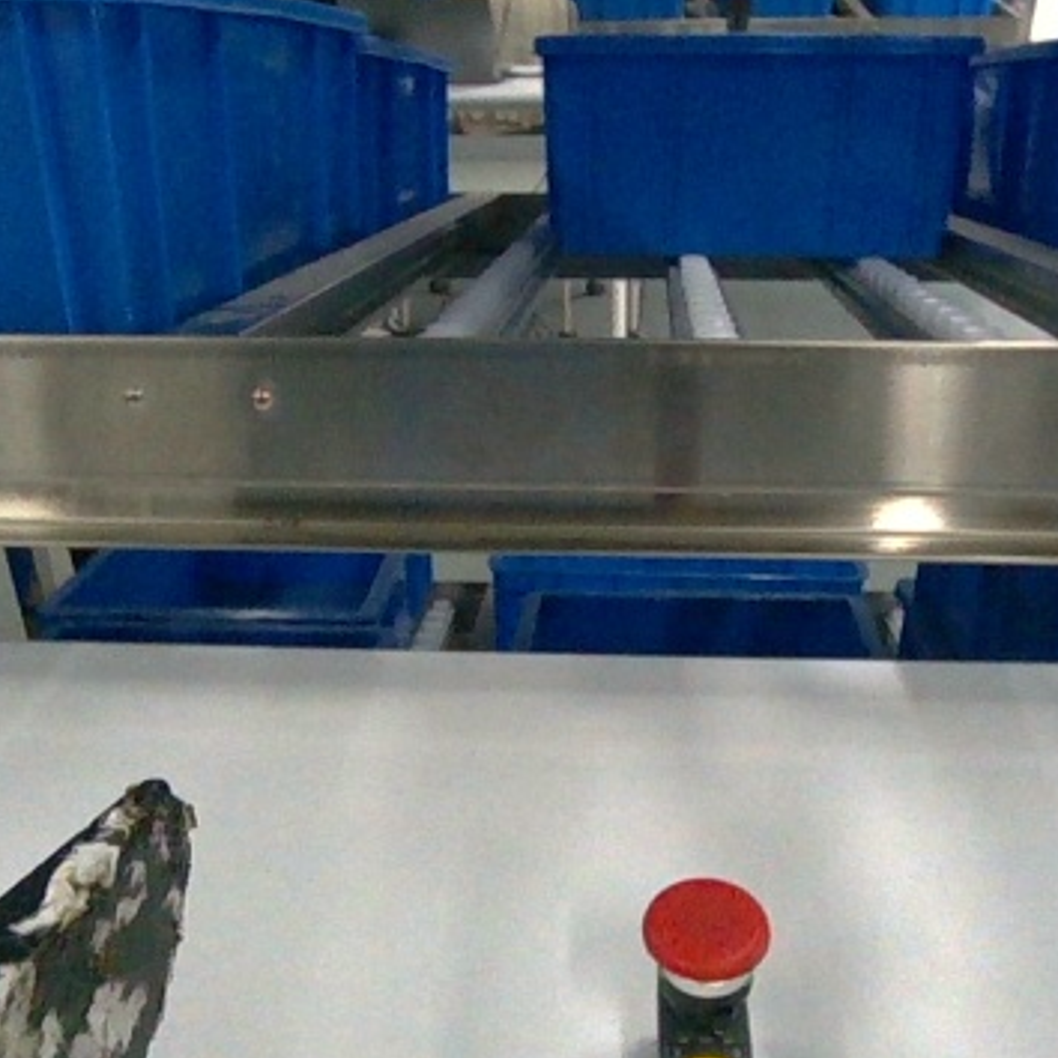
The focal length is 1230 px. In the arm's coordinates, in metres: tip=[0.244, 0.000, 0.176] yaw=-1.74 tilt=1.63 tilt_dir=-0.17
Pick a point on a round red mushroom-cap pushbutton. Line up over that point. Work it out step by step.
Round red mushroom-cap pushbutton: pixel (709, 927)
Where the gripper would land: below the image
Error right in the image ~ 0.028 m
Error up in the image ~ 0.190 m
Image right, in the arm's axes = (cos(yaw), sin(yaw)) = (cos(-1.74), sin(-1.74)) = (-0.168, -0.986)
Image up, in the arm's axes = (-sin(yaw), cos(yaw)) = (0.986, -0.168)
Move = error right * image right + error up * image up = 0.028 * (-0.168, -0.986) + 0.190 * (0.986, -0.168) = (0.183, -0.060) m
Goal = tip + move = (0.244, 0.000) + (0.183, -0.060) = (0.427, -0.060) m
Length of the move = sqrt(0.183**2 + (-0.060)**2) = 0.193 m
Lined up already (within 0.02 m)? 0.193 >= 0.02, so no
